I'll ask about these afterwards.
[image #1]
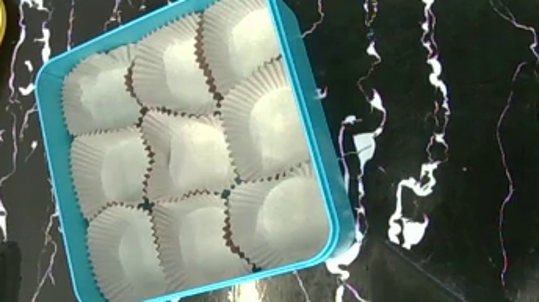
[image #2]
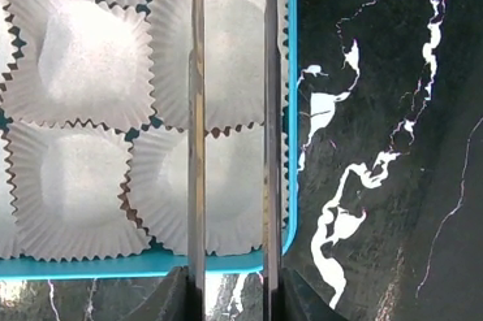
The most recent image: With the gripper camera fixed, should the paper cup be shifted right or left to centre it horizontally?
right

